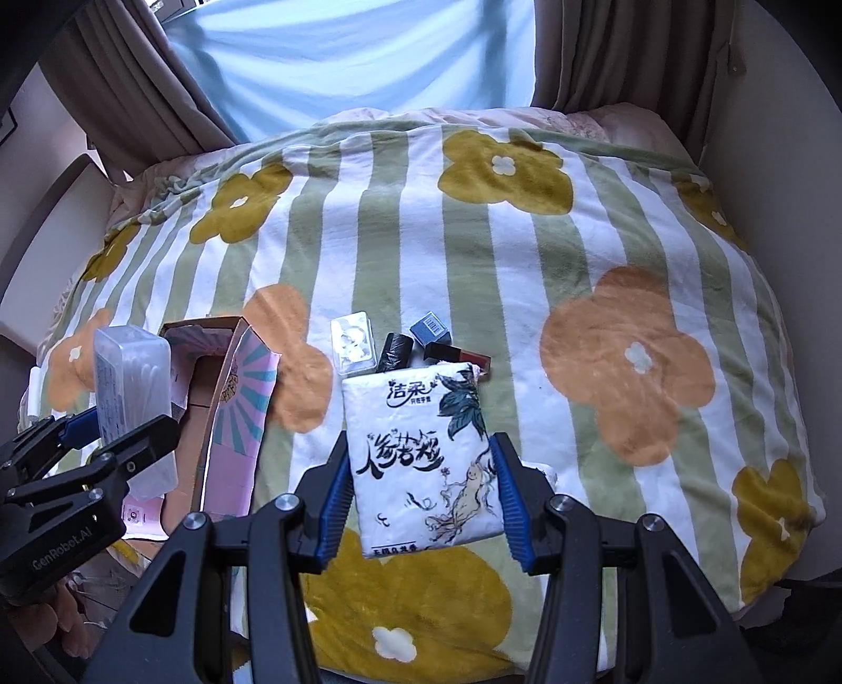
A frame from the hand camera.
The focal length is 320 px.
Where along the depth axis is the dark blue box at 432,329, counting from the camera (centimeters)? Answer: That's 40 cm.
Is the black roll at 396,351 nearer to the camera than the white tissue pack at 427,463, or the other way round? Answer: The white tissue pack, it seems.
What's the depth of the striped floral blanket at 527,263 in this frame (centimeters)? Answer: 44 cm, roughly.
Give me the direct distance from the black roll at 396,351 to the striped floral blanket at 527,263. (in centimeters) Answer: 23 cm or so.
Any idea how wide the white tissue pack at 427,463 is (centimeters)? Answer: Just about 5 cm.
